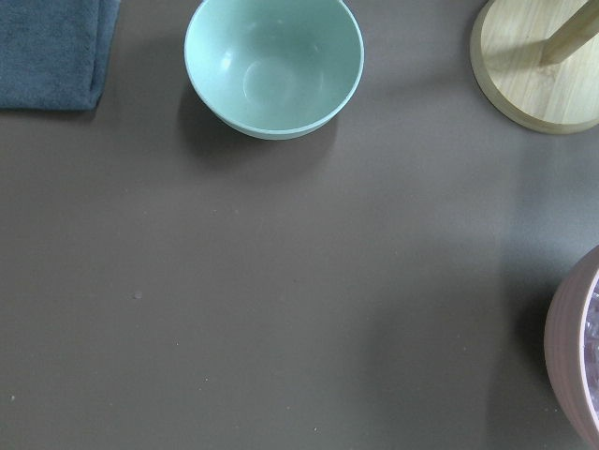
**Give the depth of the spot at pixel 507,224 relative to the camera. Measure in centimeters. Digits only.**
37.1

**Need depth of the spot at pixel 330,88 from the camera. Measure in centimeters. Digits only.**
35.2

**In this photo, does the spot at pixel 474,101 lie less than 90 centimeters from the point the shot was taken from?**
Yes.

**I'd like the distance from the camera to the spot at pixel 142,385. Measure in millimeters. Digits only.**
330

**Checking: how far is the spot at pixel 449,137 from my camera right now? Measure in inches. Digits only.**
15.0

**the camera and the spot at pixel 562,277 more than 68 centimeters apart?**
No.

